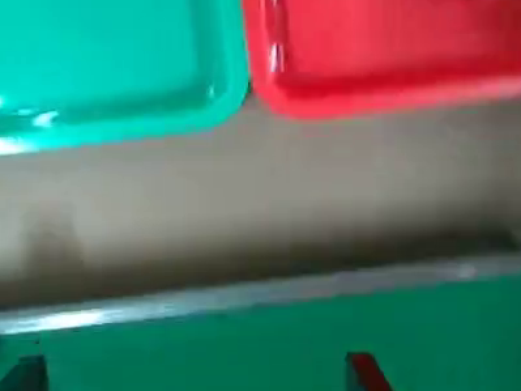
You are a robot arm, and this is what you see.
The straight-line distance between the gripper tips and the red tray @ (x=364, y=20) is 27.4 cm.
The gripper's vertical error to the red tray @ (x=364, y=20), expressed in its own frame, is 14.1 cm up.
